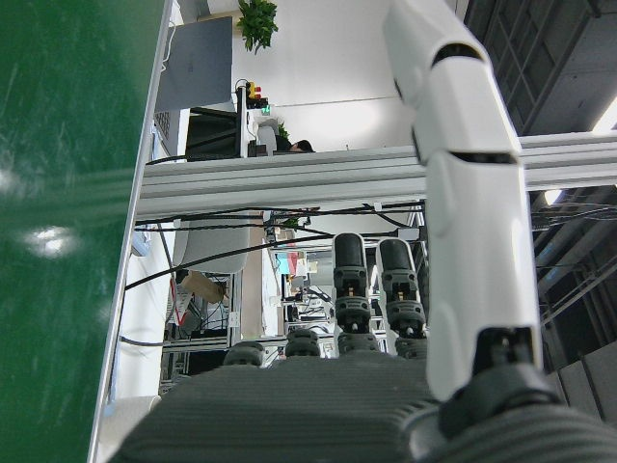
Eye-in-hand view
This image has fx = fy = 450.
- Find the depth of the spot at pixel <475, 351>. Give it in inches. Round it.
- Around 3 in.
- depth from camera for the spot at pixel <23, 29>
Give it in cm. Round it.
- Maybe 21 cm.
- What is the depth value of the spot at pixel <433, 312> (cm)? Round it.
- Depth: 8 cm.
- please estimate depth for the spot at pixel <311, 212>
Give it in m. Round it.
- The spot at pixel <311, 212> sits about 0.50 m away.
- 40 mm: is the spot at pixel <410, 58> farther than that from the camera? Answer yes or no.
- yes
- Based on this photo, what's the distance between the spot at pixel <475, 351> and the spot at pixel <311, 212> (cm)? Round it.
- 43 cm
